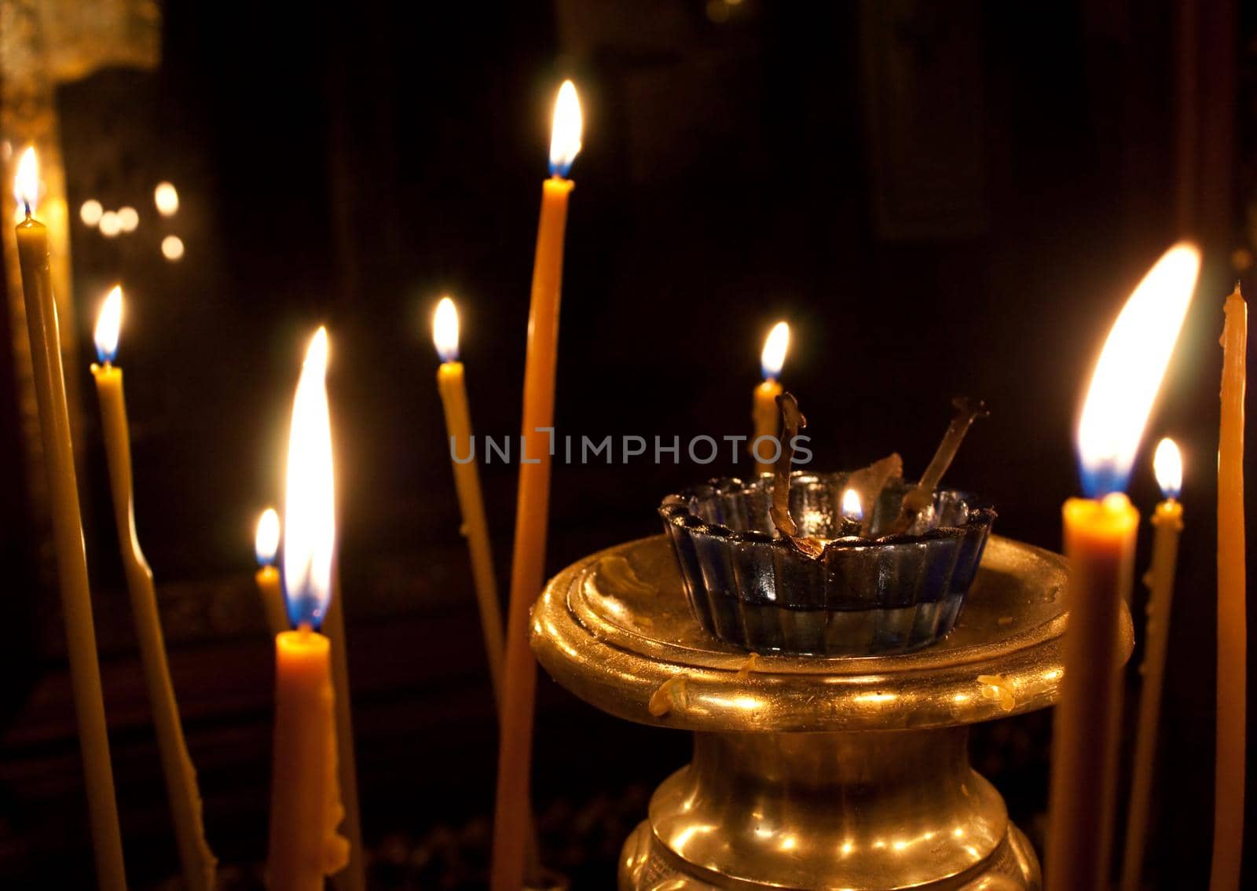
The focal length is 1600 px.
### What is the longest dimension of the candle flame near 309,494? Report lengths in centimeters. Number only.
5.6

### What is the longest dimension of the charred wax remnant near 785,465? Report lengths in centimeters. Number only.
3.5

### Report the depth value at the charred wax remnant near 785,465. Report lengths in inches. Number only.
15.6

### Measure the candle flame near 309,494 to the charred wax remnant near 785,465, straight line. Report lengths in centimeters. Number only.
13.6

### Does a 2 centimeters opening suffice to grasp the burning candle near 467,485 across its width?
Yes

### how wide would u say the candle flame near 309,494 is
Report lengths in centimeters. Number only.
0.9

